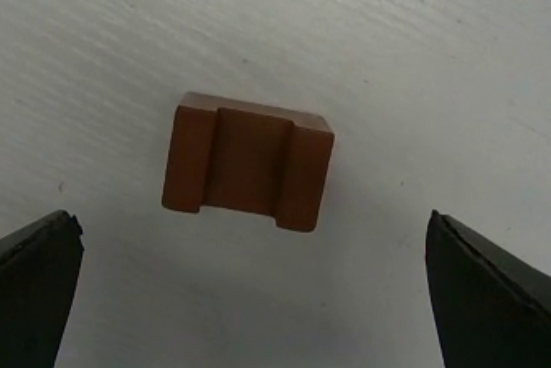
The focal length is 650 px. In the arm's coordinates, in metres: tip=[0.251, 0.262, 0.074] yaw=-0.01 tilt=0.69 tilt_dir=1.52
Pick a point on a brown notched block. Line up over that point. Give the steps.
Brown notched block: pixel (240, 155)
Where the gripper would land: (253, 188)
Offset right in the picture ≈ -0.004 m
Offset up in the picture ≈ 0.010 m
Picture right, in the arm's axes = (cos(yaw), sin(yaw)) = (cos(-0.01), sin(-0.01)) = (1.000, -0.010)
Picture up, in the arm's axes = (-sin(yaw), cos(yaw)) = (0.010, 1.000)
Move = offset right × picture right + offset up × picture up = -0.004 × (1.000, -0.010) + 0.010 × (0.010, 1.000) = (-0.004, 0.010) m
New position = tip + move = (0.251, 0.262) + (-0.004, 0.010) = (0.247, 0.272) m
Length of the move = √((-0.004)² + 0.010²) = 0.011 m
Lined up before the move (within 0.02 m)? 0.011 < 0.02, so yes
